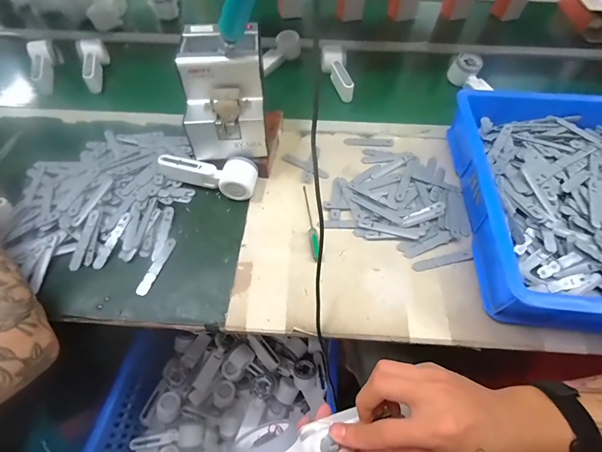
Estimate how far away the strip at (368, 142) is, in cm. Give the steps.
Endpoints: (343, 141), (393, 143)
Real size ≈ 10.0 cm
Apparent size = √((393 - 343)² + (143 - 141)²) = 50 px
Focal length ≈ 320 px
Distance = focal length · real size / apparent size = 320 · 10.0 / 50 = 64.0 cm
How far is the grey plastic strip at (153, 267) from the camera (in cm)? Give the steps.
Endpoints: (174, 238), (139, 295)
Real size ≈ 10.1 cm
Apparent size = √((174 - 139)² + (295 - 238)²) = 67 px
Distance = focal length · real size / apparent size = 320 · 10.1 / 67 = 48.2 cm
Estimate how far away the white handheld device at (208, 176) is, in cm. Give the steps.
Endpoints: (159, 156), (254, 188)
Real size ≈ 17.6 cm
Apparent size = √((254 - 159)² + (188 - 156)²) = 100 px
Distance = focal length · real size / apparent size = 320 · 17.6 / 100 = 56.3 cm
